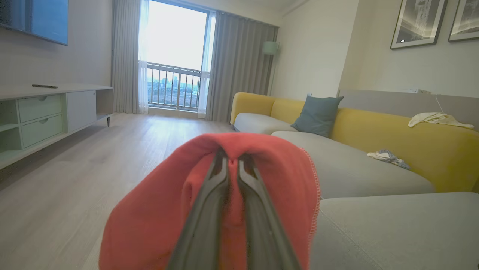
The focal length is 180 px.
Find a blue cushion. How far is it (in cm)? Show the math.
Position in the image: (316, 114)
Edge pixels: (303, 108), (335, 119)
Span in pixels = √((335 − 303)² + (119 − 108)²) = 34 px
Physical span ≈ 36.2 cm
Depth = focal length × physical span / span in pixels = 180 × 36.2 / 34 = 191.6 cm
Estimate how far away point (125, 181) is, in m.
1.168
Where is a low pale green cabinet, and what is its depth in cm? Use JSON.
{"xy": [45, 113], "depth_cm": 110.6}
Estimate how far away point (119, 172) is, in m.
1.265
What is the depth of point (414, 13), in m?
1.557
